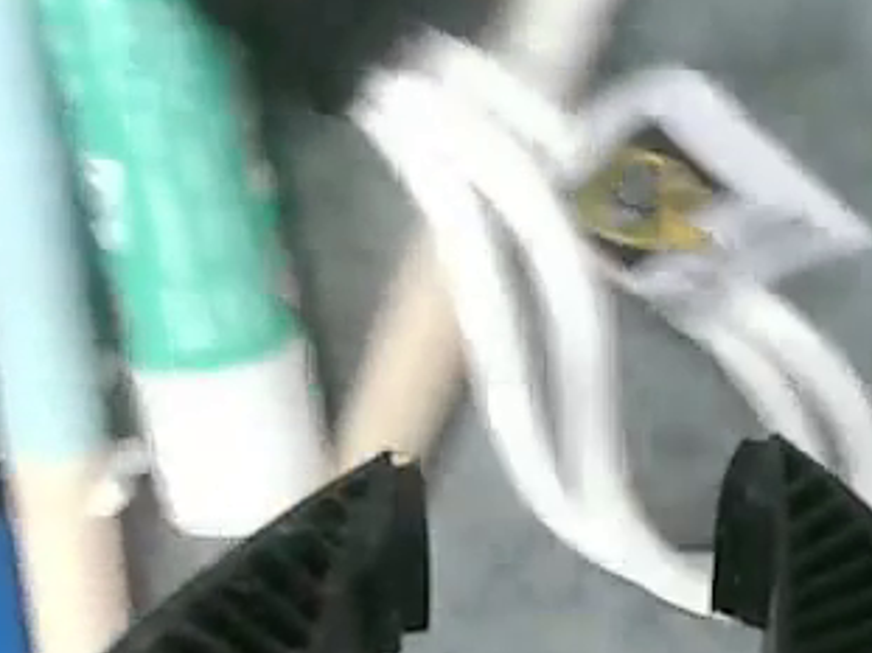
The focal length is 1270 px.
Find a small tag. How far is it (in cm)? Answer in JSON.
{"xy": [691, 200], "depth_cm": 13.7}
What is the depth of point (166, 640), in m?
0.103
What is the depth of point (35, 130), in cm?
13.7
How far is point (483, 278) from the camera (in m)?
0.145
